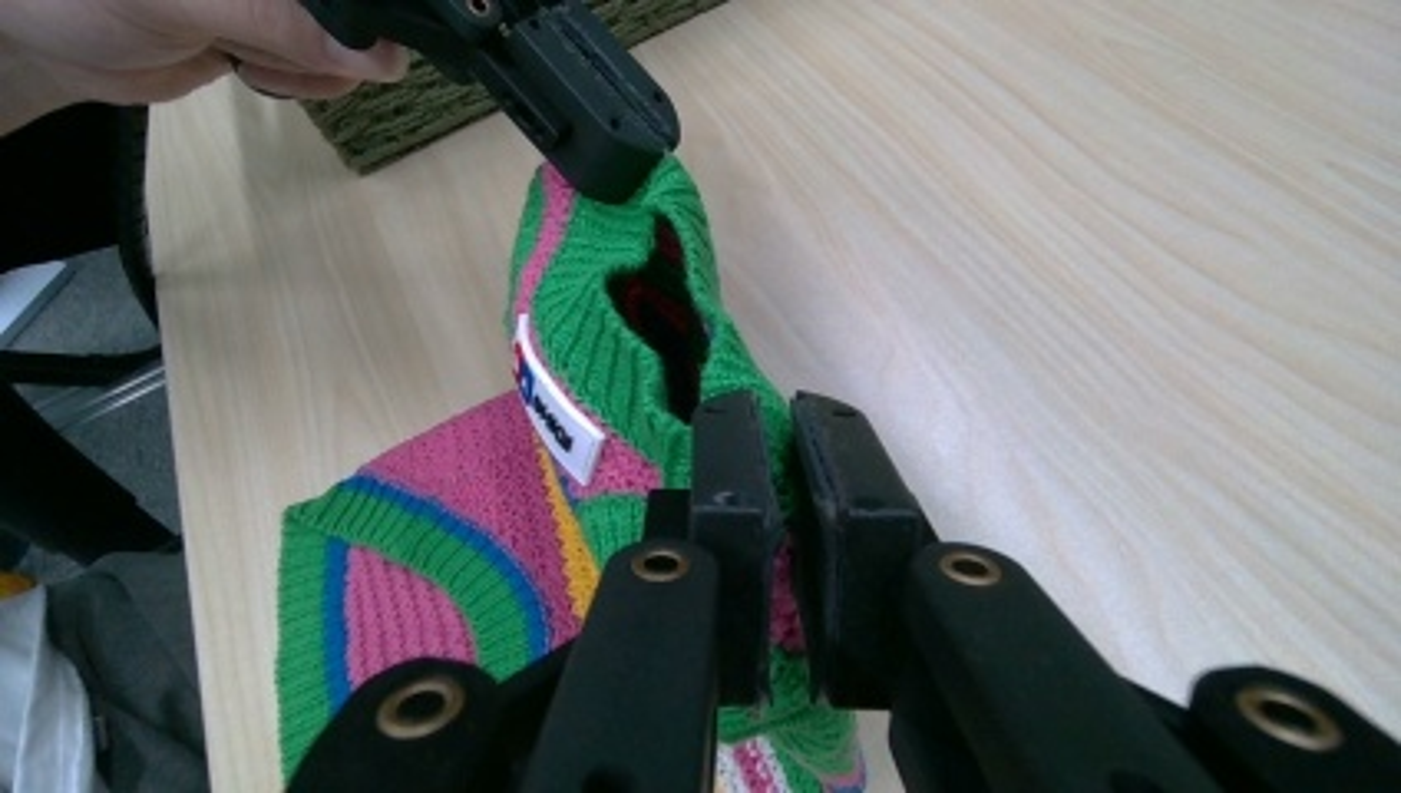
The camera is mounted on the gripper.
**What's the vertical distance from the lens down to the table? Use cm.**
21.2

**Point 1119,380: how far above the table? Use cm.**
0.0

